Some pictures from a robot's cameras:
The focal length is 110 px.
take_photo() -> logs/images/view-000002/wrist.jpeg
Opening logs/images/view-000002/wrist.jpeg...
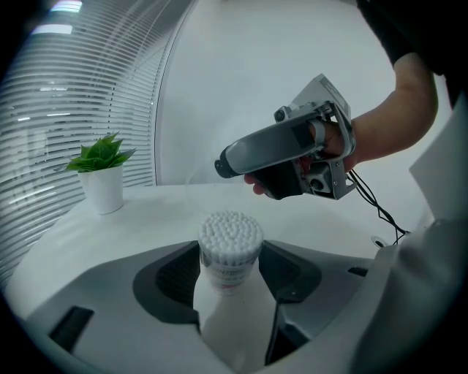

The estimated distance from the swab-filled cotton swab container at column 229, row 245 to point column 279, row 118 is 0.17m.
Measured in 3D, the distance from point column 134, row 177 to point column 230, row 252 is 0.60m.
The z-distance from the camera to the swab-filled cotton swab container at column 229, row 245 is 0.07m.
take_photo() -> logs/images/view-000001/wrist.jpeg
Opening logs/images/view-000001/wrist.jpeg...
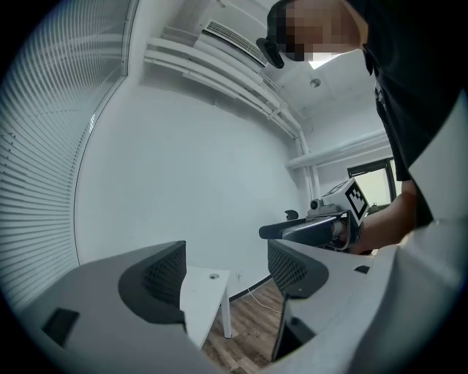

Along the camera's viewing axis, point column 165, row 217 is 0.86m out.
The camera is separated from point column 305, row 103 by 1.78m.
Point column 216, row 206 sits 1.15m from the camera.
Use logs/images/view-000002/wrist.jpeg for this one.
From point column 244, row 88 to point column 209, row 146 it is 0.39m.
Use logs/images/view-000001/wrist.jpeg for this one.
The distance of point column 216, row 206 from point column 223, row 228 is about 0.26m.
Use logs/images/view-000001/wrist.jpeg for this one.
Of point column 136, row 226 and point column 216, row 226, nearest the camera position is point column 136, row 226.
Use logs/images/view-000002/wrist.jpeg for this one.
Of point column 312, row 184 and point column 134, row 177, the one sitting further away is point column 134, row 177.
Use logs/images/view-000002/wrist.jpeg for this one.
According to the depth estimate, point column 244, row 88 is 0.49m from the camera.
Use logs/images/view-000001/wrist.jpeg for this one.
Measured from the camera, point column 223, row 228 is 1.15m away.
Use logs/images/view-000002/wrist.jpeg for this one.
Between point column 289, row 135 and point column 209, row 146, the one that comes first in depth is point column 289, row 135.
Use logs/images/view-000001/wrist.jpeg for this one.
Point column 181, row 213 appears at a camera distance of 0.94m.
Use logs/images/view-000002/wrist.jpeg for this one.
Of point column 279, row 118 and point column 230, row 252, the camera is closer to point column 230, row 252.
